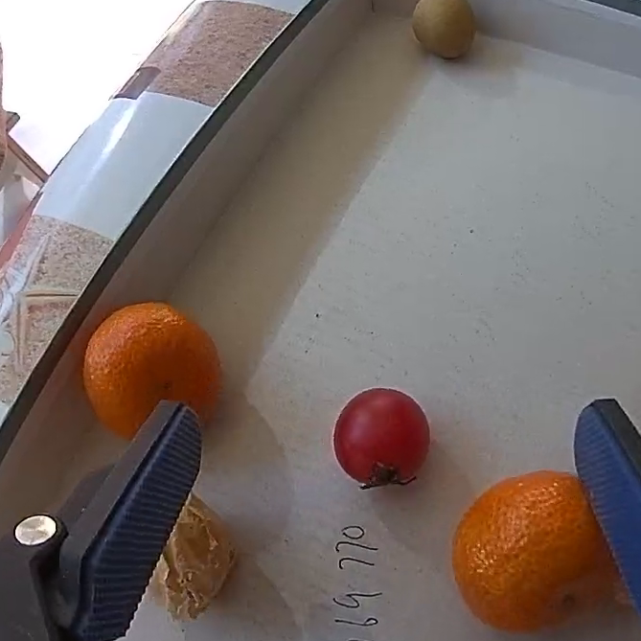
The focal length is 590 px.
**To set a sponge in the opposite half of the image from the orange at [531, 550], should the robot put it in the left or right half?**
Left

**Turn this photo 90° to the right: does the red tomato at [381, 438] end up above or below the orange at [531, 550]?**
Above

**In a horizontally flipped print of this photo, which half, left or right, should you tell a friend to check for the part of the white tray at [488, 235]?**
Left

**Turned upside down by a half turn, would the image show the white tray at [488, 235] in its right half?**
No

